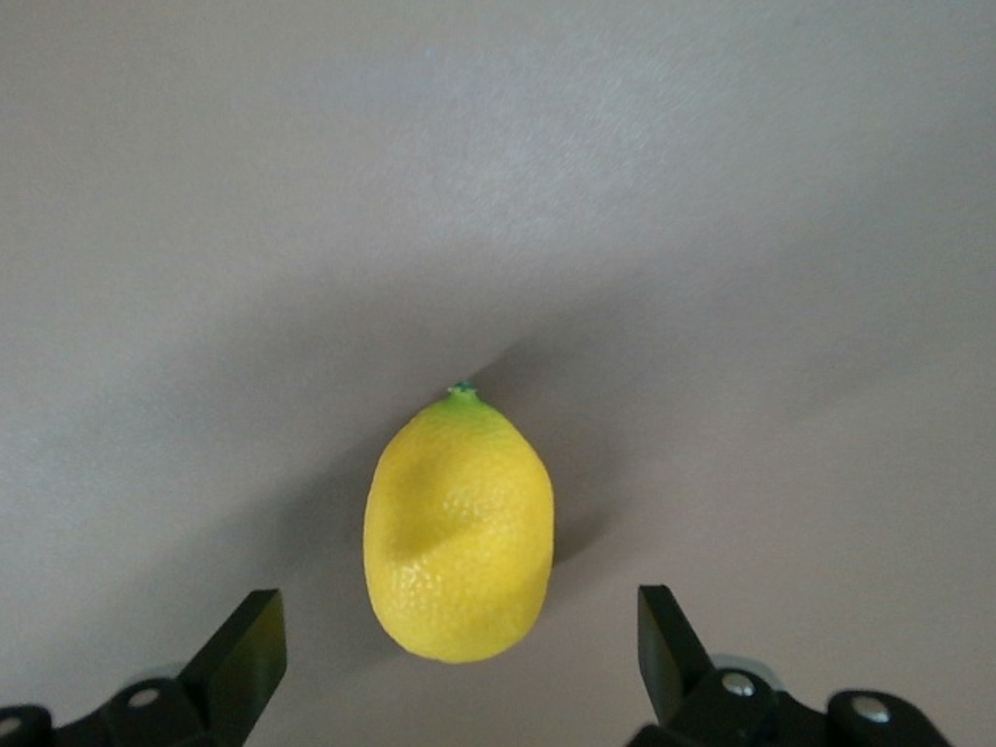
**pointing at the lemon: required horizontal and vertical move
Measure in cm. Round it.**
left: 0 cm, up: 2 cm

